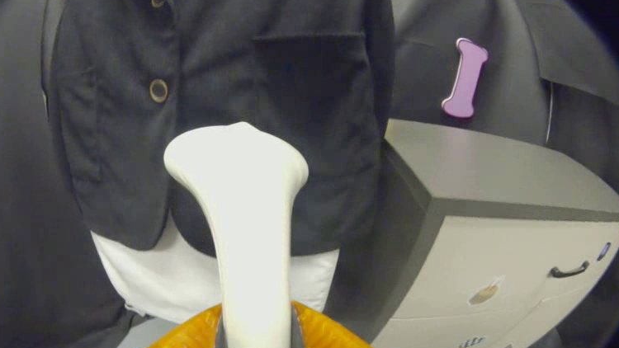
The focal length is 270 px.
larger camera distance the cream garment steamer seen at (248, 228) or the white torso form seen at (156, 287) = the white torso form
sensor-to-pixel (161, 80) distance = 215 millimetres
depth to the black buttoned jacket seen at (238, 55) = 217 millimetres
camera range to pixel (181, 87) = 222 millimetres
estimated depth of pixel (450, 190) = 192 millimetres
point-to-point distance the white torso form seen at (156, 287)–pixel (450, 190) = 371 millimetres
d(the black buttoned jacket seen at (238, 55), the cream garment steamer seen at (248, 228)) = 182 millimetres
